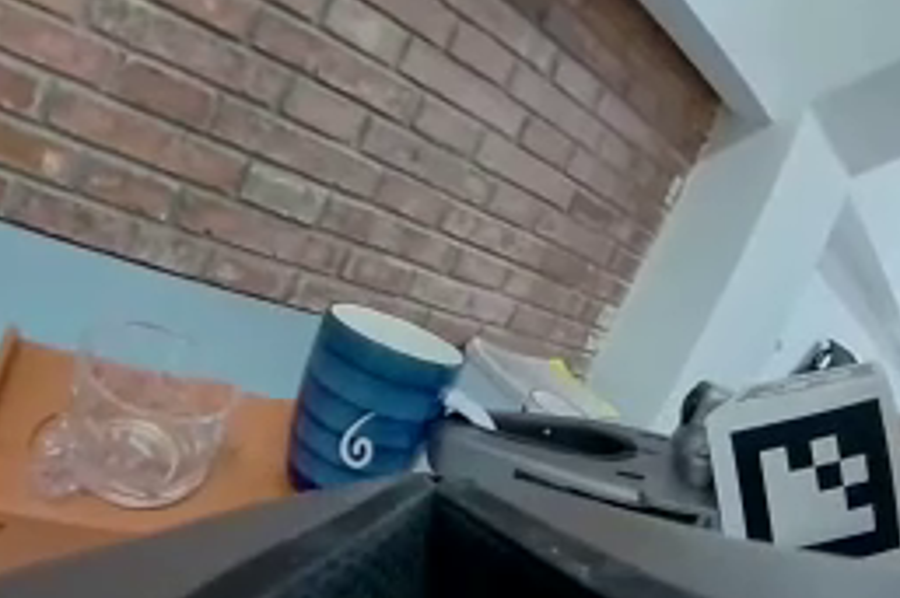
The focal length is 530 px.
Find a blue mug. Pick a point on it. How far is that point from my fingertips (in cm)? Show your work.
Where the fingertips would meet: at (453, 470), depth: about 11.0 cm
Blue mug: at (376, 375), depth: about 21.9 cm
Ahead = object depth - fingertip depth = 21.9 - 11.0 = 10.9 cm
Right of the fingertips: about -2.5 cm
Down from the fingertips: about 1.0 cm
Distance = sqrt(ahead^2 + right^2 + down^2) = sqrt(10.9^2 + (-2.5)^2 + 1.0^2) = 11.2 cm
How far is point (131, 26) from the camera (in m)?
0.508
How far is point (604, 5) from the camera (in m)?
0.796
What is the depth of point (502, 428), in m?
0.244
